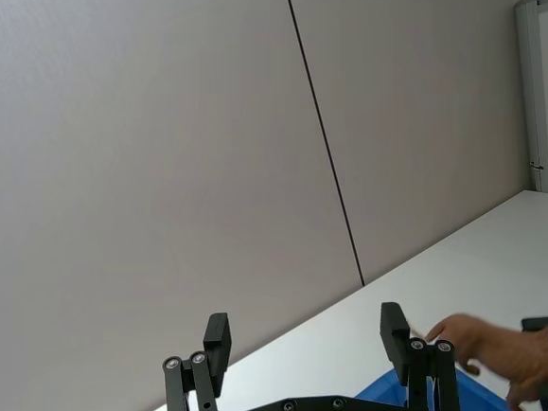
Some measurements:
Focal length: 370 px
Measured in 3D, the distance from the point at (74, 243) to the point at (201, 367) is 33.8 centimetres.
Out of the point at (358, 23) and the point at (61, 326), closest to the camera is the point at (61, 326).
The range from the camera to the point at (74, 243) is 42.5 centimetres.
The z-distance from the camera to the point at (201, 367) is 14.9 centimetres.
